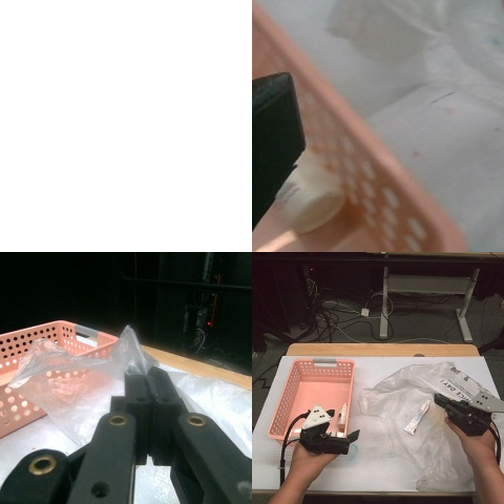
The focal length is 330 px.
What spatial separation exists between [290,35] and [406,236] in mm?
212

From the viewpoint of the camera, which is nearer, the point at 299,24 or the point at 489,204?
the point at 489,204

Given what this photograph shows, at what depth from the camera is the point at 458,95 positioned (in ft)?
0.790

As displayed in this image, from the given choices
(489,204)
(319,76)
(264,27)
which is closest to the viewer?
(319,76)

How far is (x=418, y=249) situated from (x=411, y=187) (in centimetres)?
3.0

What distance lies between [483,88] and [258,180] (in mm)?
203

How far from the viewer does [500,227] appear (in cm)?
18.2

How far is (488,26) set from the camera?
28.5 cm

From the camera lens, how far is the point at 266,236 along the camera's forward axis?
0.189 meters

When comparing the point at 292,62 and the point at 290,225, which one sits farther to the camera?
the point at 290,225

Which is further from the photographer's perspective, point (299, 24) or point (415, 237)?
point (299, 24)

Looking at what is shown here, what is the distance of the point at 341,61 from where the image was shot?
26.6 cm

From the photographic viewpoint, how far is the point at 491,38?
275 mm

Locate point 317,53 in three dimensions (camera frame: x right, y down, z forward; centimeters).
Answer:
(-4.6, -5.8, 27.2)

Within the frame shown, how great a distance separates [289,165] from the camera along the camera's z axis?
84mm

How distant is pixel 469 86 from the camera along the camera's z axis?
0.245m

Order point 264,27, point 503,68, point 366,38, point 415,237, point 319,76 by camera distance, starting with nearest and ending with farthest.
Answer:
point 415,237
point 319,76
point 264,27
point 503,68
point 366,38

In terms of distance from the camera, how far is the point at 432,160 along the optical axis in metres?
0.211

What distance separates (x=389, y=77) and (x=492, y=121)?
8.5 centimetres

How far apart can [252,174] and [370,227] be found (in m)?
0.109

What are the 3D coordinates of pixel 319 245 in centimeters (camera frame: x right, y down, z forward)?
(-2.9, 6.1, 18.4)

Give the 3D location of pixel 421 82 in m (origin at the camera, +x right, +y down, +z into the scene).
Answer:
(0.034, -0.034, 0.250)

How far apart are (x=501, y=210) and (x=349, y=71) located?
0.150 metres
